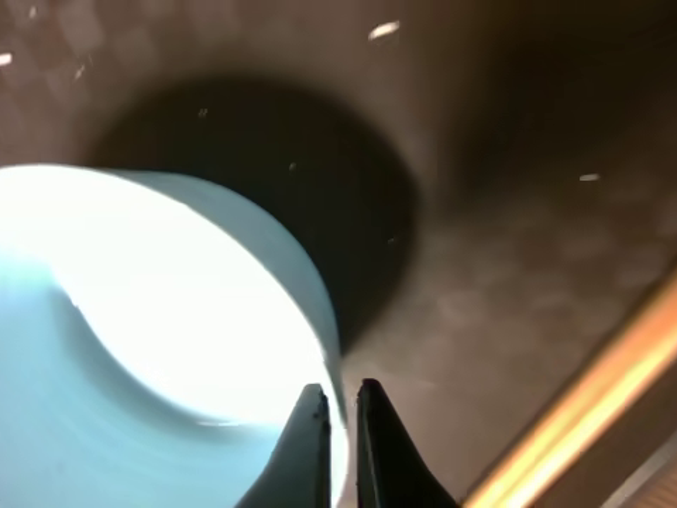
Judging by eye, point (292,129) is five inches from the camera.
From where the picture was taken, point (102,364) is about six inches away.
When point (66,141) and point (165,405) are compared by distance to the camera, the closer is point (66,141).
Measured from the camera, point (426,43) is four inches away.
